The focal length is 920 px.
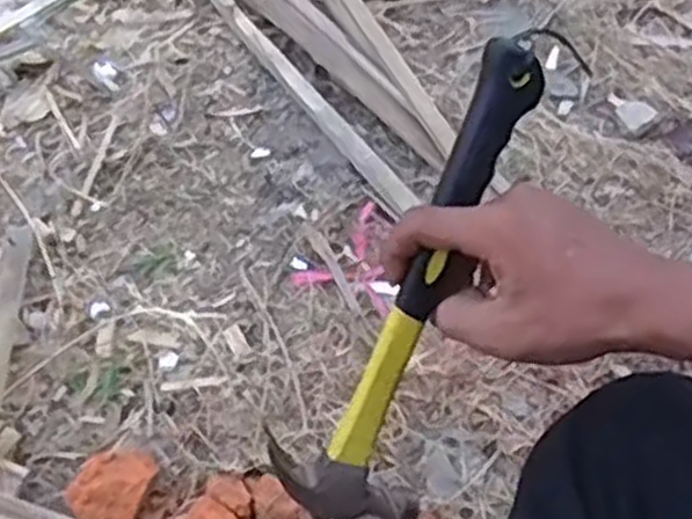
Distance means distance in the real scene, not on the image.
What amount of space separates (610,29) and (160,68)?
38.6 cm

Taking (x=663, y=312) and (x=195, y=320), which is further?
(x=195, y=320)

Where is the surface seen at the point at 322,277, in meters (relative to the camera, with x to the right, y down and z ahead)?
(-0.016, 0.013, 0.650)

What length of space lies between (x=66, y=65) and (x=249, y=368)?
0.336 m

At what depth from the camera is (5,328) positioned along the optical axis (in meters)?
0.612

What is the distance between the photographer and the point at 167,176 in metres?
0.729

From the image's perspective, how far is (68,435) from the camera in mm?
605

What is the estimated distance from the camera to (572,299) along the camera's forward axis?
410 mm

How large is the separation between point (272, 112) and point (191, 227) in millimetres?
128

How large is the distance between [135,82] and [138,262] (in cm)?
18.0

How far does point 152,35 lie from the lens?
2.651 feet

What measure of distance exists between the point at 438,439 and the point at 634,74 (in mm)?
370

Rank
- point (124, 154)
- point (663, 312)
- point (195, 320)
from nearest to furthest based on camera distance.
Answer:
point (663, 312) < point (195, 320) < point (124, 154)

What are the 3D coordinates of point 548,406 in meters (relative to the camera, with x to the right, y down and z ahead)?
(0.131, 0.095, 0.595)

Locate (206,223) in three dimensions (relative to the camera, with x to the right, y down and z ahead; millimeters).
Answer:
(-105, -28, 702)

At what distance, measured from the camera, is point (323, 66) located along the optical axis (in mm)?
758

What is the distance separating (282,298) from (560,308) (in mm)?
277

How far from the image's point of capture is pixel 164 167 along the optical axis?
0.732 metres

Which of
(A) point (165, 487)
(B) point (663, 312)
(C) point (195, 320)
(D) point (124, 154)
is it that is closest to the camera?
(B) point (663, 312)

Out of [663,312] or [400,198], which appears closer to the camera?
[663,312]

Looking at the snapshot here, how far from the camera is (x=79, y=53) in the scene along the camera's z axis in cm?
79.3

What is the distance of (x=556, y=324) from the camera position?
0.412 metres

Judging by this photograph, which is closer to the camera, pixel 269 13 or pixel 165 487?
pixel 165 487
